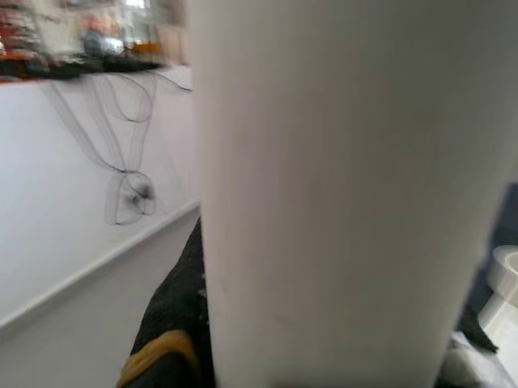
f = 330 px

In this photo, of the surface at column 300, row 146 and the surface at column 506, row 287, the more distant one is the surface at column 506, row 287.
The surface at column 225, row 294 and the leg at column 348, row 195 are 31 mm apart.
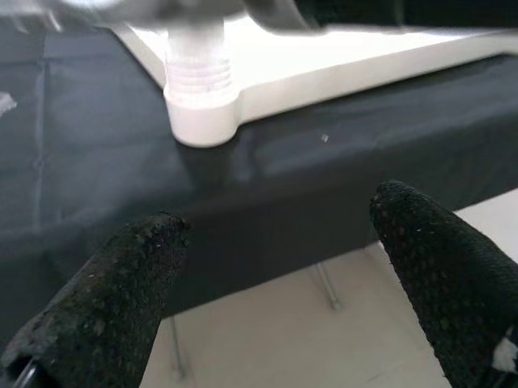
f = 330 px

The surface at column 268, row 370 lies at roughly 768 mm from the camera.
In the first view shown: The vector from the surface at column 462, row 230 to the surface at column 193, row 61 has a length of 50 mm.
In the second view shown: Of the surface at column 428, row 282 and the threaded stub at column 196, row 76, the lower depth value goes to the surface at column 428, row 282.
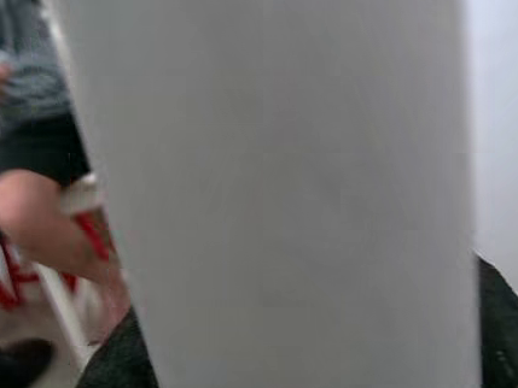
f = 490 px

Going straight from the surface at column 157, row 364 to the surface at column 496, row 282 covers 53 mm.
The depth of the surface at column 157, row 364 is 59 mm.
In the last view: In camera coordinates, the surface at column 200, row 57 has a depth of 50 mm.
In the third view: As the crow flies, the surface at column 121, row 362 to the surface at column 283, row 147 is 38 mm.
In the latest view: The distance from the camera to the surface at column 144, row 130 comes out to 54 mm.
